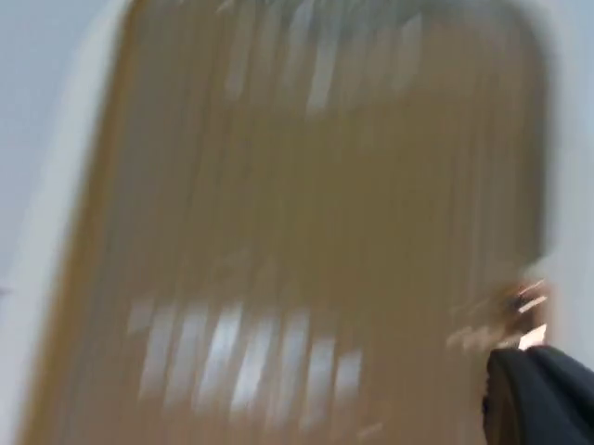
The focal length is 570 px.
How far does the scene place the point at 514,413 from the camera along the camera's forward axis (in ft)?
0.322

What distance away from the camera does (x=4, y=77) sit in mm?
350

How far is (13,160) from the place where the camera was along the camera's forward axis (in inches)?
13.47

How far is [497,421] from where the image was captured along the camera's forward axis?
0.114 m

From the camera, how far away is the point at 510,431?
103 mm
